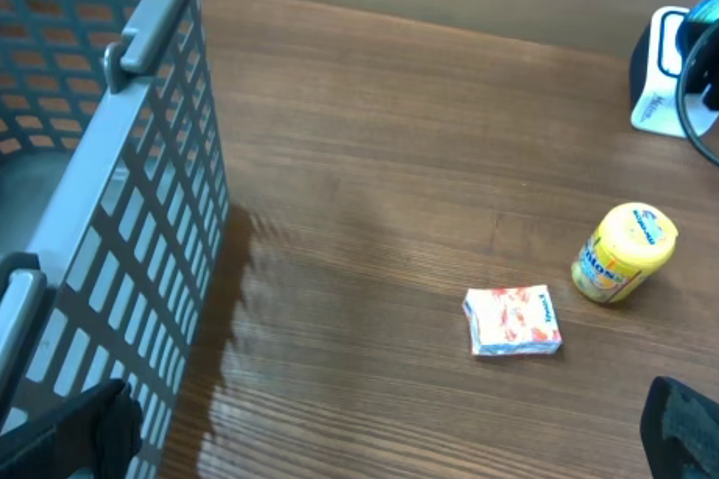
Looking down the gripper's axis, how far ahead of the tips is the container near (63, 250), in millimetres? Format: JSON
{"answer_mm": 72}

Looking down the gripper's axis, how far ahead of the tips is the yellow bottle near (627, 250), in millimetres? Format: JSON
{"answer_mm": 277}

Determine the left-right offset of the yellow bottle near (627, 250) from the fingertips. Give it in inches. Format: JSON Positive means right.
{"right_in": 7.3}

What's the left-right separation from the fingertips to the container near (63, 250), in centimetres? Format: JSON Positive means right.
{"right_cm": -10.6}

